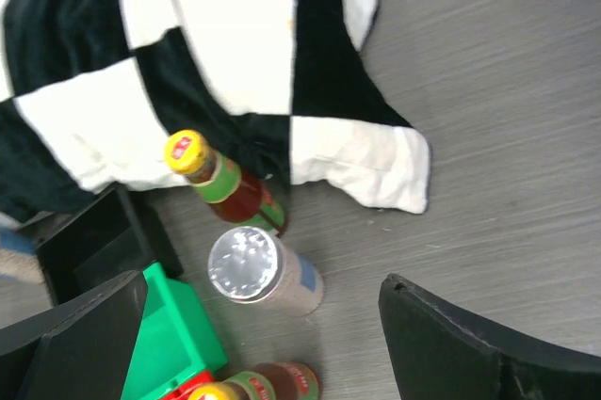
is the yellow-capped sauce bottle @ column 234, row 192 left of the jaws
yes
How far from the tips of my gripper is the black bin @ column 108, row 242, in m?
The black bin @ column 108, row 242 is 0.441m away.
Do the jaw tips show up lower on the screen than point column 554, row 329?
No.
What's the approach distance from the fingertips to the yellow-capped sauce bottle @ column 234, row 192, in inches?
Approx. 6.6in.
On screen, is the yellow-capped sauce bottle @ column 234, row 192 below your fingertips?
No.
